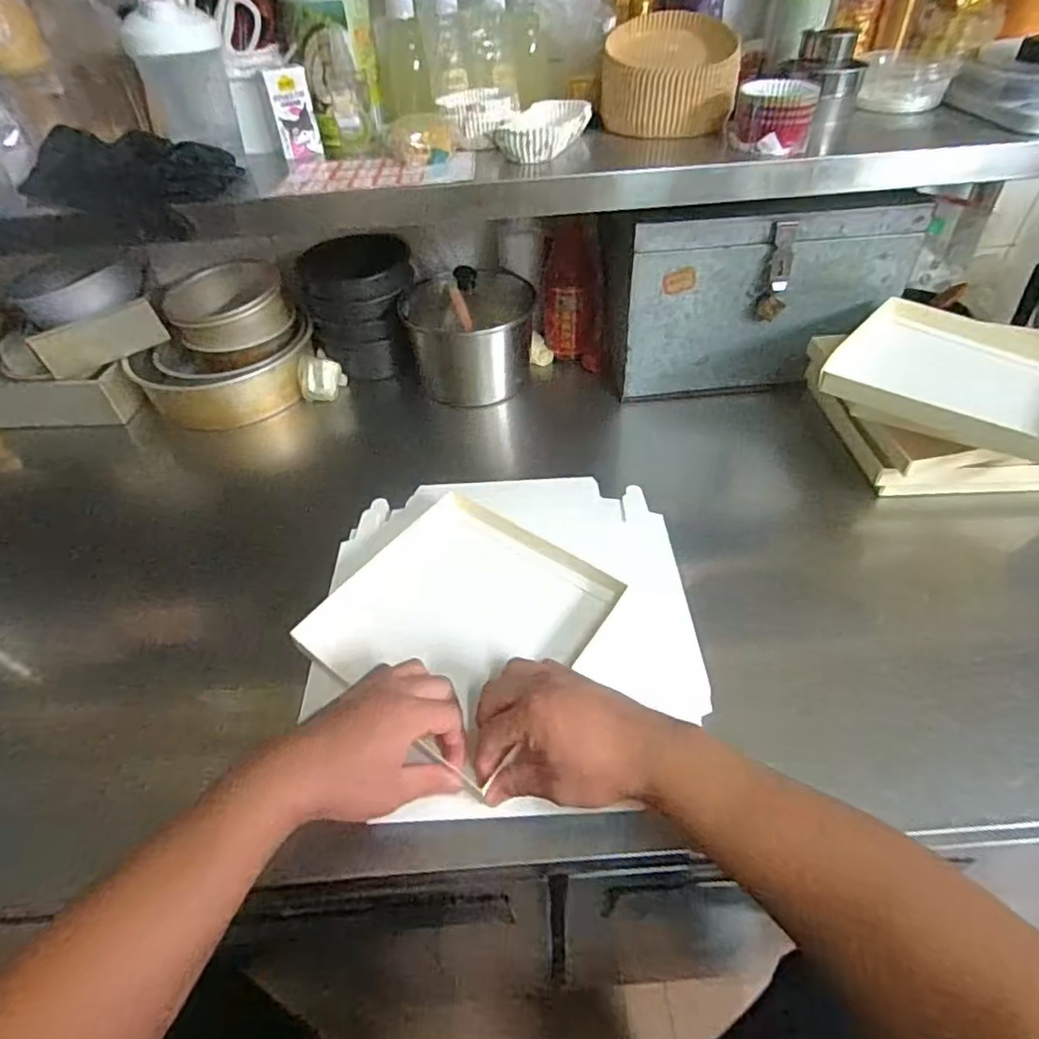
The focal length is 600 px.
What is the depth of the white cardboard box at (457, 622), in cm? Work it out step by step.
Edge pixels: (292, 637), (624, 586)
Actual size: about 31.4 cm
Apparent size = sqrt((624 - 292)^2 + (637 - 586)^2) = 336 px
Distance from the camera = focal length * actual size / apparent size = 600 * 31.4 / 336 = 56.1 cm
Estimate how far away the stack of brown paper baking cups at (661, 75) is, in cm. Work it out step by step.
Edge pixels: (600, 75), (739, 75)
Actual size: about 15.7 cm
Apparent size = 739 - 600 = 139 px
Distance from the camera = focal length * actual size / apparent size = 600 * 15.7 / 139 = 67.8 cm
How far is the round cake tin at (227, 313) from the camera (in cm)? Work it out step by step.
Edge pixels: (160, 307), (294, 308)
Actual size: about 19.4 cm
Apparent size = sqrt((294 - 160)^2 + (308 - 307)^2) = 134 px
Distance from the camera = focal length * actual size / apparent size = 600 * 19.4 / 134 = 86.9 cm
